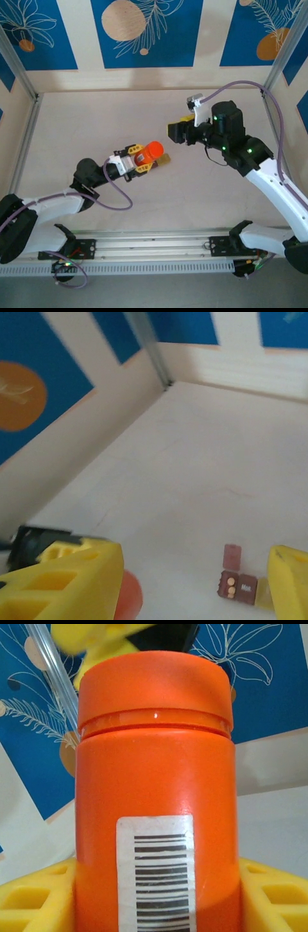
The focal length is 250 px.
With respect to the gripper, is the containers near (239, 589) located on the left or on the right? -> right
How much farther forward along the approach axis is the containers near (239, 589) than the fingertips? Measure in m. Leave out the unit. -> 0.183
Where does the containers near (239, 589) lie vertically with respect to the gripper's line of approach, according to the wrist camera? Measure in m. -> 0.261 down
